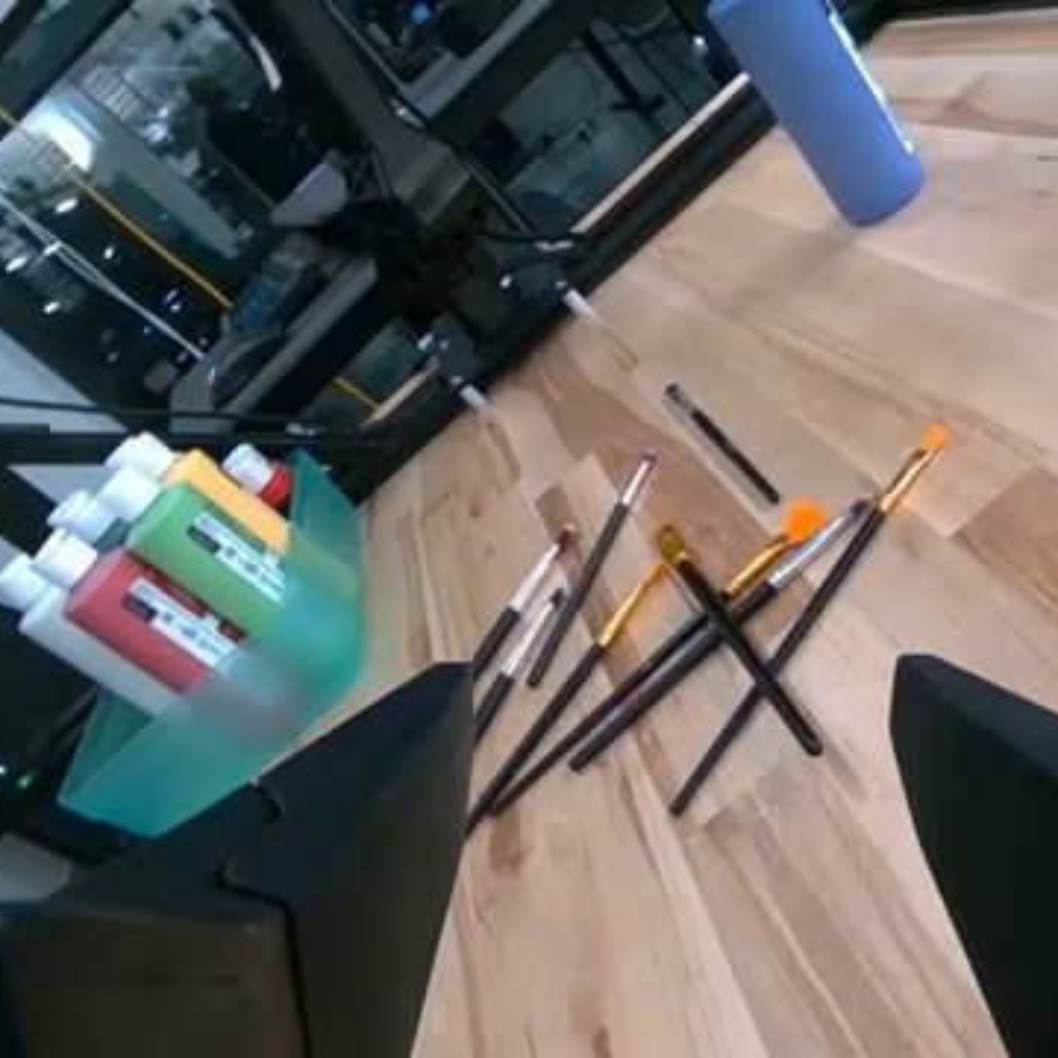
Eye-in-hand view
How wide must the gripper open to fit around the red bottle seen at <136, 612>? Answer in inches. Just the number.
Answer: 1.8
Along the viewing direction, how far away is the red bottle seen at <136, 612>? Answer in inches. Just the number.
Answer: 19.9
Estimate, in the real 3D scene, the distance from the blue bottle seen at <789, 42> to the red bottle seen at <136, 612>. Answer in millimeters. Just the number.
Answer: 439
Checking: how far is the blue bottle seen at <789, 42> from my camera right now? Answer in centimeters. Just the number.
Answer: 44.8
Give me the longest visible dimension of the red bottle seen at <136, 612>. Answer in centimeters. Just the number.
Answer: 11.5
